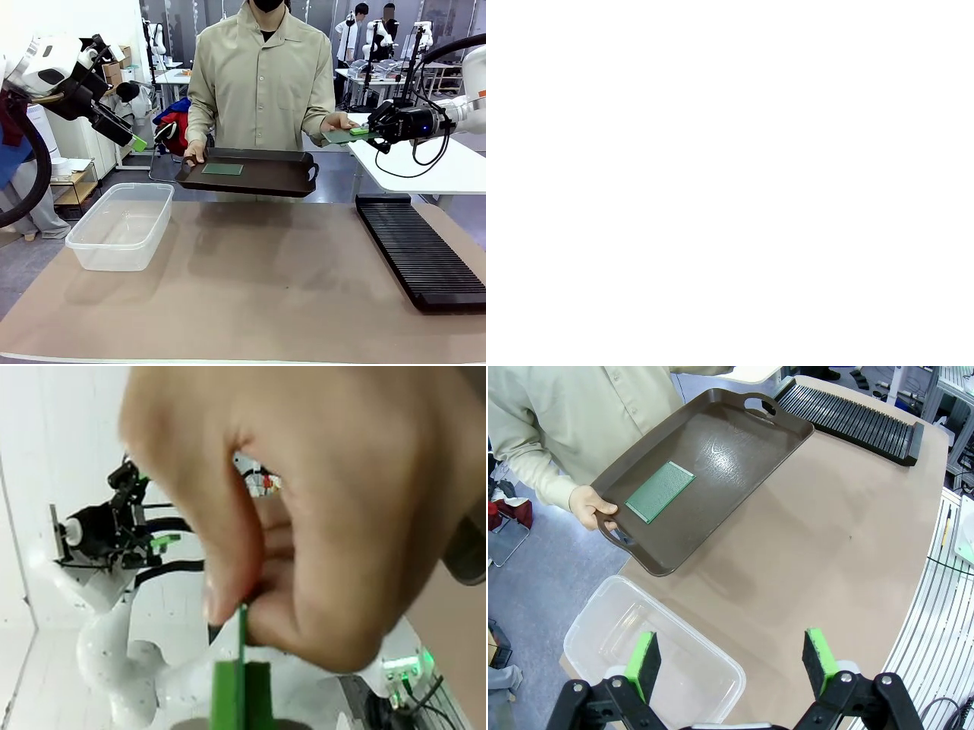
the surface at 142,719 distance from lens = 106.0 cm.
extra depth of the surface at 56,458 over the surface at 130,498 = 247.5 cm.
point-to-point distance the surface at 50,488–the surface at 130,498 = 286.4 cm.
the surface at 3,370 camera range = 278.7 cm.
